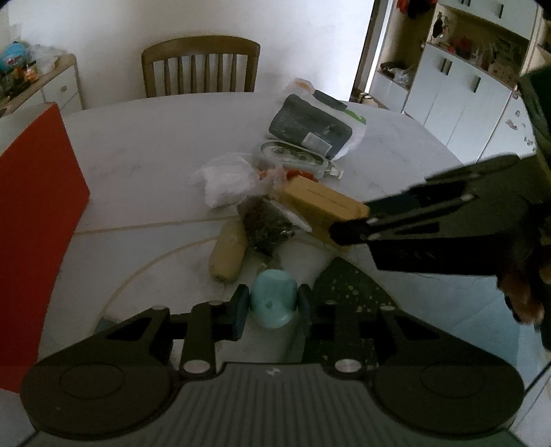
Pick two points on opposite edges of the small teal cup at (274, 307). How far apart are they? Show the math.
Physical size: about 3.6 cm
Opposite edges: (274, 269), (274, 329)
Size in pixels = 329 - 269 = 60 px
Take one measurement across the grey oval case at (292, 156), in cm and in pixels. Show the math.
Physical size: about 9.1 cm
Opposite edges: (261, 146), (341, 174)
Size in pixels = sqrt((341 - 261)^2 + (174 - 146)^2) = 85 px
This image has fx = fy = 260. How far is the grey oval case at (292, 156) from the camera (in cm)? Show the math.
Depth = focal length * physical size / size in pixels = 260 * 9.1 / 85 = 27.8 cm
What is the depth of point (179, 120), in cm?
32.0
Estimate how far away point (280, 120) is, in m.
0.289
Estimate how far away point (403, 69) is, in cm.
202.7
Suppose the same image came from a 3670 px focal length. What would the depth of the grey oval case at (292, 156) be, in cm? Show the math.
Depth = focal length * physical size / size in pixels = 3670 * 9.1 / 85 = 392.9 cm
